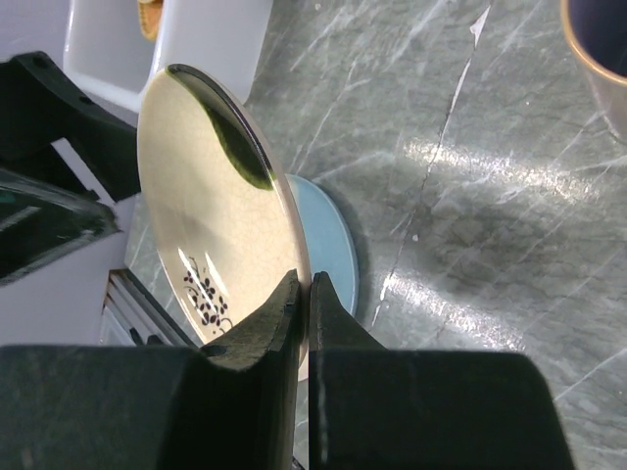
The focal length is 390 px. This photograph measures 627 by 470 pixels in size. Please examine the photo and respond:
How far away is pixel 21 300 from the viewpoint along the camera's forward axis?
2.046 ft

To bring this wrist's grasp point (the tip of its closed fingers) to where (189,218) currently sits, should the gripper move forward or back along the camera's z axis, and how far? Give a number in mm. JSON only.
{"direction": "forward", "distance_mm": 72}

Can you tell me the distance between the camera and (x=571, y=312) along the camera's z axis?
23.3 cm

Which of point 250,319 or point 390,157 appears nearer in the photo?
point 250,319

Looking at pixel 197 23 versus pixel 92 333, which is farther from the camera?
pixel 92 333

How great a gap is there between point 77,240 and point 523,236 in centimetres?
25.9

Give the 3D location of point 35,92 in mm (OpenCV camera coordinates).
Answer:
(-168, -83, 224)

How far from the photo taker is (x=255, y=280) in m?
0.19

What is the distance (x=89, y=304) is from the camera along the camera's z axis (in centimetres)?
70.7

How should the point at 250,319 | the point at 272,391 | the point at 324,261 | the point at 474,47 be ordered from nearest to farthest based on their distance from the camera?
the point at 272,391
the point at 250,319
the point at 474,47
the point at 324,261

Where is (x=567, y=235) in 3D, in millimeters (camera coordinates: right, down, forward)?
(152, 2, 236)

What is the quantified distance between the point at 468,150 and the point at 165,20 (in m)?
0.28

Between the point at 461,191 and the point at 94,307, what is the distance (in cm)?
70.7

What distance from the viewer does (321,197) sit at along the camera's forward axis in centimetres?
35.5

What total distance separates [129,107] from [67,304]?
471mm

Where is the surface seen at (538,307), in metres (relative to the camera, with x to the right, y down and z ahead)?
(0.140, 0.048, 0.245)

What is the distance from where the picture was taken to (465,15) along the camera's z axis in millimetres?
282

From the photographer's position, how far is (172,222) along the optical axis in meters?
0.23

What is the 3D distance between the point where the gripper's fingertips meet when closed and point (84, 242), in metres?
0.11

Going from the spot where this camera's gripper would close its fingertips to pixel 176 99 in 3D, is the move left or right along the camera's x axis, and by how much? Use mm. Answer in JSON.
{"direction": "left", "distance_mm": 59}

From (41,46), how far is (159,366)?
2.208 feet

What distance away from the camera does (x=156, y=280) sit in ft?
1.96

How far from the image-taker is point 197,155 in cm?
18.9

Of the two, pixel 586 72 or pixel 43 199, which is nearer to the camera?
pixel 586 72

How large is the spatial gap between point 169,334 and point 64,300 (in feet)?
0.85

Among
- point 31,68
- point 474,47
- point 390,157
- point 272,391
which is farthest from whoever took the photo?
point 390,157

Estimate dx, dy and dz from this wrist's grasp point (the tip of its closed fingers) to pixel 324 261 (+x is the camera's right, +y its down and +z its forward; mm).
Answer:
(9, 8, 206)
